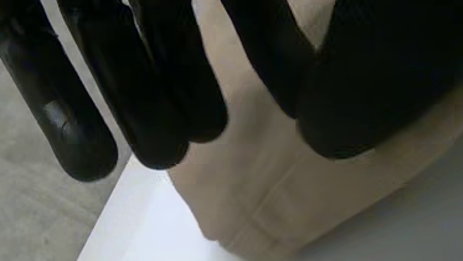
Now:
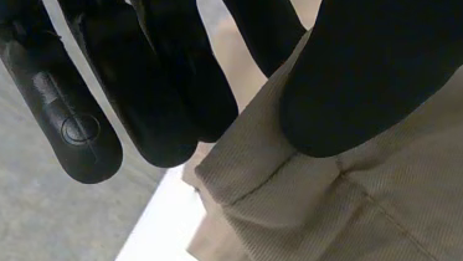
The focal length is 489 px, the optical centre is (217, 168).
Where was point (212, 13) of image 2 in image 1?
hidden
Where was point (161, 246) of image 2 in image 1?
out of view
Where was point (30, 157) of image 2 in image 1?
out of view
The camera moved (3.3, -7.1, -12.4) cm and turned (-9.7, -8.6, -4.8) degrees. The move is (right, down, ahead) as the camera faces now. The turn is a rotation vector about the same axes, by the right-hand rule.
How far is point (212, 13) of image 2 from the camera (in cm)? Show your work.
Match in image 1: hidden, so can't triangulate
Depth ≈ 74.8 cm
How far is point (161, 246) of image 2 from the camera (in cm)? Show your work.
Match in image 1: out of view, so can't triangulate
Depth ≈ 52.4 cm
